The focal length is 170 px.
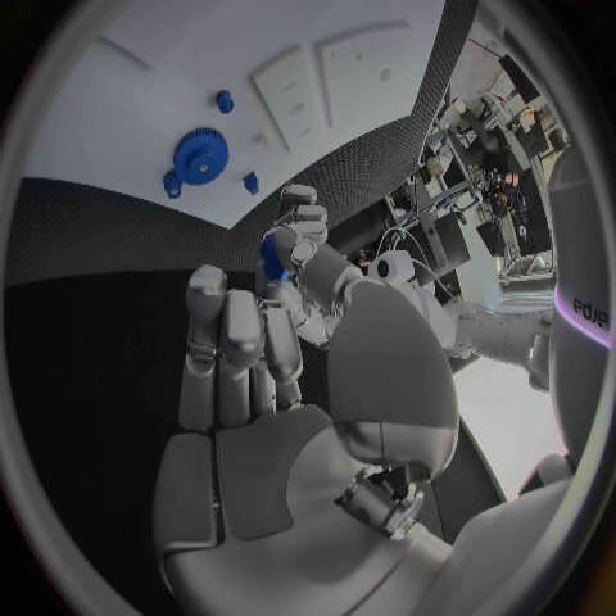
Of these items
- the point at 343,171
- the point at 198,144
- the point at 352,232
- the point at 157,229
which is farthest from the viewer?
the point at 352,232

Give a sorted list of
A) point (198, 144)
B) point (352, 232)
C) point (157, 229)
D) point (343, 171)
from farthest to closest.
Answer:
1. point (352, 232)
2. point (343, 171)
3. point (157, 229)
4. point (198, 144)

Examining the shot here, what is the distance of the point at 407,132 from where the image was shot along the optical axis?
0.799 ft

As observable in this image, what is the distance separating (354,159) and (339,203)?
0.542 feet

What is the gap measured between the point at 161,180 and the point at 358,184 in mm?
423

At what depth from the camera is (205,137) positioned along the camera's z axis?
0.120m

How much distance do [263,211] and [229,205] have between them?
0.088 m

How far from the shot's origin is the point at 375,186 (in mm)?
439

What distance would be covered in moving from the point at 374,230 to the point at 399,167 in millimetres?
934

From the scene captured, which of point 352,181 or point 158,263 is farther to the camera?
point 352,181

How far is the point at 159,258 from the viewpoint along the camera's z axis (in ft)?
0.828

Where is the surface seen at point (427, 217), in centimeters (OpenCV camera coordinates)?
(86.9, -50.2, 95.7)

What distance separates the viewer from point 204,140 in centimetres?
12.1

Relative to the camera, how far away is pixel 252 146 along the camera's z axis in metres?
0.173

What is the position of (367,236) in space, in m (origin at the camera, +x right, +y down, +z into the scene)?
(0.526, -0.463, 1.311)

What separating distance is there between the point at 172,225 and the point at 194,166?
0.122m

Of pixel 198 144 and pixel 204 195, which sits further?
pixel 204 195

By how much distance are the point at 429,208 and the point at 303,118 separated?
1.155 meters

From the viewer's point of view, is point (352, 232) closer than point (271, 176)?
No

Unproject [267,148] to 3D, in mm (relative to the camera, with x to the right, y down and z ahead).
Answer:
(-46, -166, 186)

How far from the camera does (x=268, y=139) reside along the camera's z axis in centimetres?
17.4

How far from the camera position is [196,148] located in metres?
0.123

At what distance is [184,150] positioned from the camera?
0.117 metres
